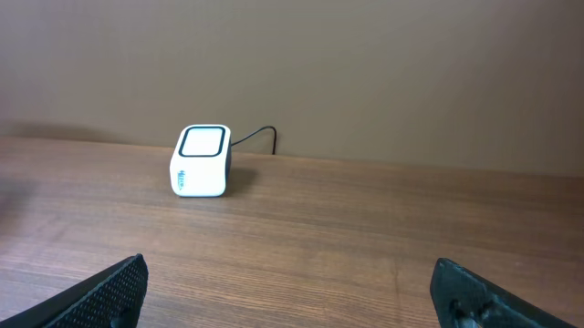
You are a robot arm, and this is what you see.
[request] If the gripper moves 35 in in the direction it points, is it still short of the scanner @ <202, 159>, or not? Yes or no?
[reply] no
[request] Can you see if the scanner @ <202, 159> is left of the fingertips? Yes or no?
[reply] yes
